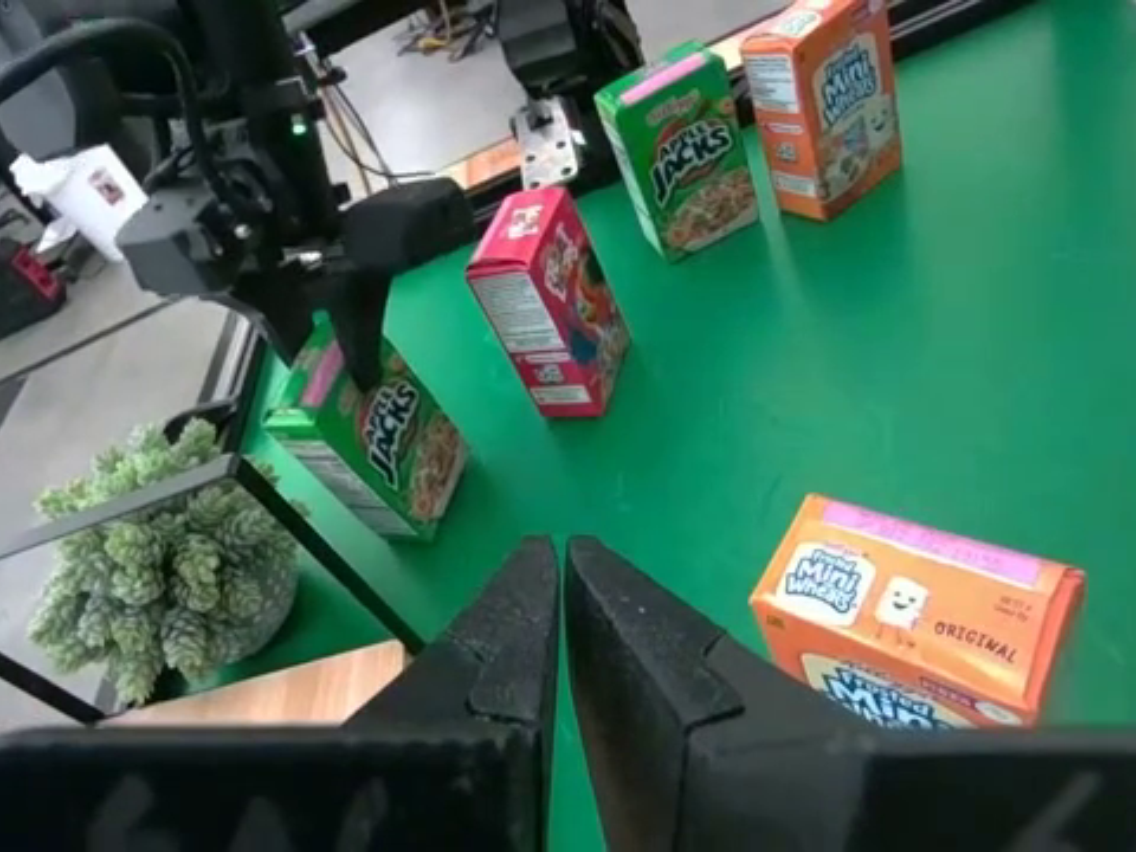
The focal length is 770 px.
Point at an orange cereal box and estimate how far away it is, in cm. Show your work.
Location: (817, 57)
Opposite edges: (755, 116), (896, 101)
Apparent size = sqrt((896 - 755)^2 + (116 - 101)^2) = 142 px
Real size ≈ 8.7 cm
Distance = focal length * real size / apparent size = 770 * 8.7 / 142 = 47.2 cm
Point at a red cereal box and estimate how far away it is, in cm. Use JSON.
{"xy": [538, 282], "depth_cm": 40.5}
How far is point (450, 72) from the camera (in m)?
3.548
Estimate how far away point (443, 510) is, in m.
0.462
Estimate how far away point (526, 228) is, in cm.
41.5
